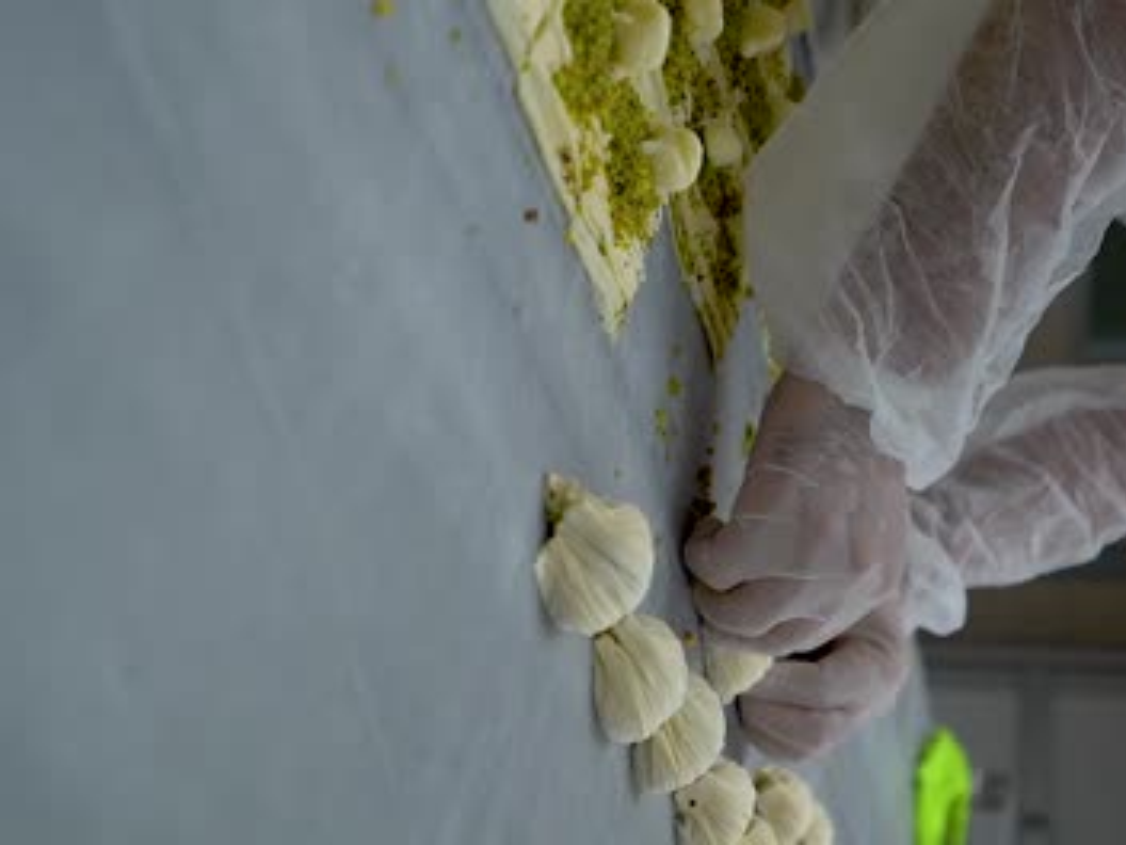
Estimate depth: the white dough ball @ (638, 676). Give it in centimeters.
96.1
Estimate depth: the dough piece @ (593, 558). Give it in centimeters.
92.3
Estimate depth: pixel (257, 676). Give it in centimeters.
75.2
